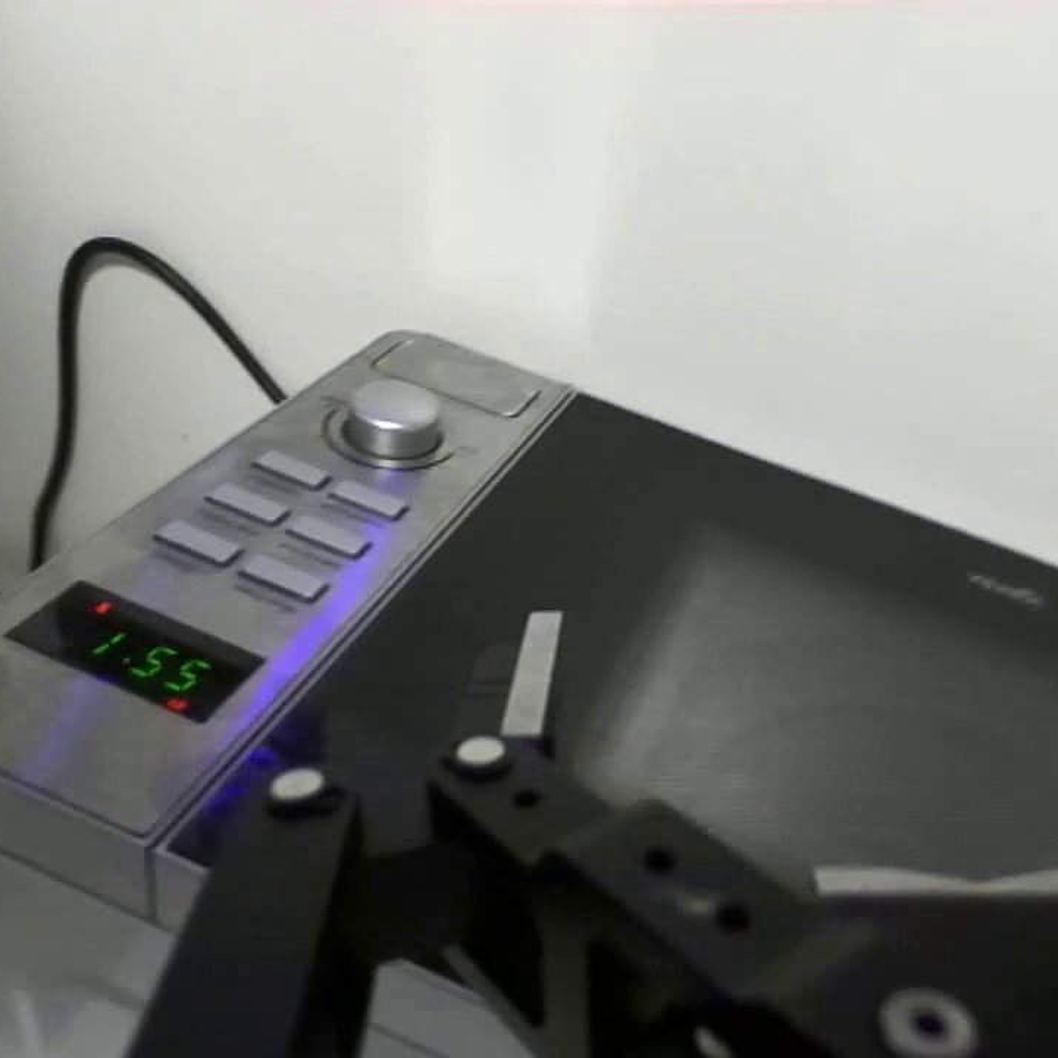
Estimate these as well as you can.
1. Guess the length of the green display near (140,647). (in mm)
53 millimetres
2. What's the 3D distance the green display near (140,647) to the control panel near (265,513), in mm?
60 millimetres
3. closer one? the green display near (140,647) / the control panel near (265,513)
the green display
